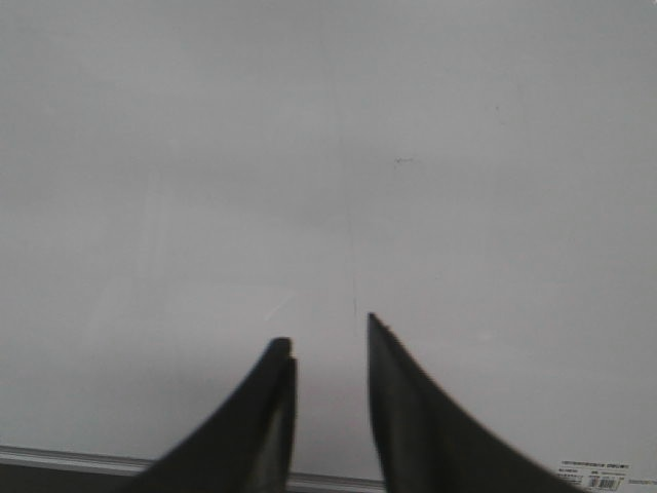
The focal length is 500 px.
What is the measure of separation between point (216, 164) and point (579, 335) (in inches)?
9.62

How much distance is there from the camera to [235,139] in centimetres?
27.8

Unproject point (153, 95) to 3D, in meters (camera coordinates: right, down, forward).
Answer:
(-0.092, -0.075, 0.271)

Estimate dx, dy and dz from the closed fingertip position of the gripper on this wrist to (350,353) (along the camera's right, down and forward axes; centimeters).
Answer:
(1.4, 4.7, 21.7)

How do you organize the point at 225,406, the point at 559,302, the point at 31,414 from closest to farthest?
the point at 225,406, the point at 559,302, the point at 31,414

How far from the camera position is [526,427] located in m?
0.349

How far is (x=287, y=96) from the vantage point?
26.7 cm

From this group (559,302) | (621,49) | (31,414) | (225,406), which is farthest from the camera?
(31,414)

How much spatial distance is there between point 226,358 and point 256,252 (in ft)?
0.277

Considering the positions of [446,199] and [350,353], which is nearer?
[446,199]

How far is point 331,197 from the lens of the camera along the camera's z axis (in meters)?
0.289

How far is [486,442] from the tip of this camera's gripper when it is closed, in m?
0.049

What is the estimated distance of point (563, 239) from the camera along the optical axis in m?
0.292

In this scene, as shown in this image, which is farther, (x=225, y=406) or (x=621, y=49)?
(x=621, y=49)

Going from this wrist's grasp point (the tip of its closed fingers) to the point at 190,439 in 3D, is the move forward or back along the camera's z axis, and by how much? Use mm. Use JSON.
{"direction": "back", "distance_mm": 42}

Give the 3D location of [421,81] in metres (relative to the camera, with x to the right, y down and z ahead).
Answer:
(0.049, -0.078, 0.260)

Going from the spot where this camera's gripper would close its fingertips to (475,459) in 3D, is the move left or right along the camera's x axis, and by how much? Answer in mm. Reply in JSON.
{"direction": "right", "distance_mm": 17}

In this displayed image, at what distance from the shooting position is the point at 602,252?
294 mm

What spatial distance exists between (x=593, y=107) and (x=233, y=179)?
0.195 m

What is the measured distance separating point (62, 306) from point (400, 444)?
0.297 m

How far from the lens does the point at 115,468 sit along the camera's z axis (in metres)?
0.386

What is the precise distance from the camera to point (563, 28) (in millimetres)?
246

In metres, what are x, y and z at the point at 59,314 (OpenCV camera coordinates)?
(-0.175, 0.052, 0.334)

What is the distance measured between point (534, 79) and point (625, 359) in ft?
0.624

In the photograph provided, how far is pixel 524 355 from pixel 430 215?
117mm

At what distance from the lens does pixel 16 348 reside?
0.348m

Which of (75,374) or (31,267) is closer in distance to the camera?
(31,267)
